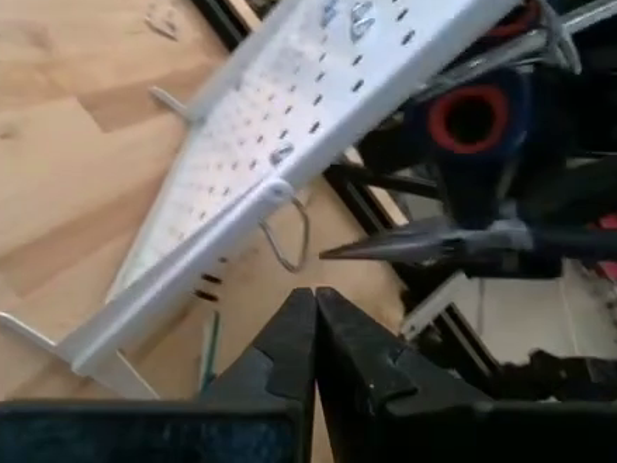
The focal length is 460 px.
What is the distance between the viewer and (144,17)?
0.557m

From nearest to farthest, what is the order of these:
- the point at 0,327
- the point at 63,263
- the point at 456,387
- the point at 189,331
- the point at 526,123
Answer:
the point at 456,387 → the point at 526,123 → the point at 0,327 → the point at 63,263 → the point at 189,331

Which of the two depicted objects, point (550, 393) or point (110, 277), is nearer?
point (110, 277)

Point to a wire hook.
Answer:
(288, 234)

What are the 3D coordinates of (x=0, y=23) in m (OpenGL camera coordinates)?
(-0.273, 0.185, -0.382)

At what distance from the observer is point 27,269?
0.985ft

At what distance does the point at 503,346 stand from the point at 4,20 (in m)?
3.545

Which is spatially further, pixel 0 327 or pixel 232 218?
pixel 0 327

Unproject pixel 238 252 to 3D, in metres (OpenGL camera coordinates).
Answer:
(-0.075, -0.022, -0.478)

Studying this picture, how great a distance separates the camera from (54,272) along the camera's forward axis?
0.314 meters

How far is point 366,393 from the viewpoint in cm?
6.6

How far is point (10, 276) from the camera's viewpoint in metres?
0.289

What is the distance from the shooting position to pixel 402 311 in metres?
0.700

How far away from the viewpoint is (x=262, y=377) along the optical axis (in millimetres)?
63

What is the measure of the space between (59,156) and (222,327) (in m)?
0.202

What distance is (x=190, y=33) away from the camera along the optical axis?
62.4 centimetres

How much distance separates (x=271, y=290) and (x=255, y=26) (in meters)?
0.502

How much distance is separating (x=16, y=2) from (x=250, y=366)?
0.493 m
